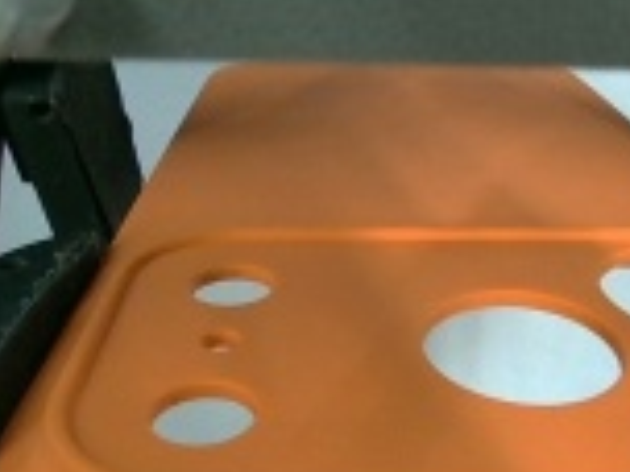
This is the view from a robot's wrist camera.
Question: please estimate depth for the surface at 333,362
In centimeters, please. Round it.
Answer: 7 cm

Question: Give the depth of the surface at 416,283 relative to the camera. In centimeters, please. Round it.
Answer: 8 cm

Question: For this image, determine the depth of the surface at 366,196. In centimeters, please. Round it.
Answer: 10 cm

Question: Could you estimate how far the surface at 51,258 is from the camera in centimeters? Round it.
Answer: 8 cm

Question: which is nearer, the surface at 536,196 or the surface at 142,449
Answer: the surface at 142,449

